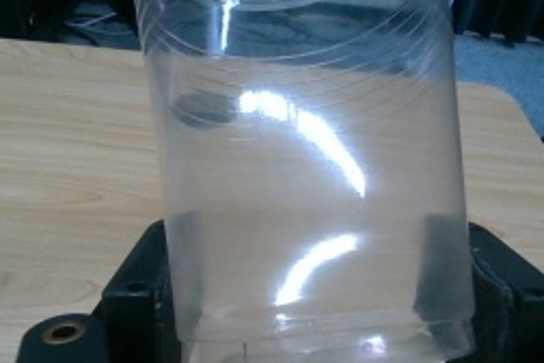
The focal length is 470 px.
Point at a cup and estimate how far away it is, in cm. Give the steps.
Location: (305, 186)
Edge pixels: (163, 177), (460, 153)
Apparent size = √((460 − 163)² + (177 − 153)²) = 298 px
Physical size ≈ 4.8 cm
Depth = focal length × physical size ÷ apparent size = 470 × 4.8 ÷ 298 = 7.6 cm
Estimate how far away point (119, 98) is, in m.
0.34
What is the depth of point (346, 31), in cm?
7.0
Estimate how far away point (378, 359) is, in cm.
7.0
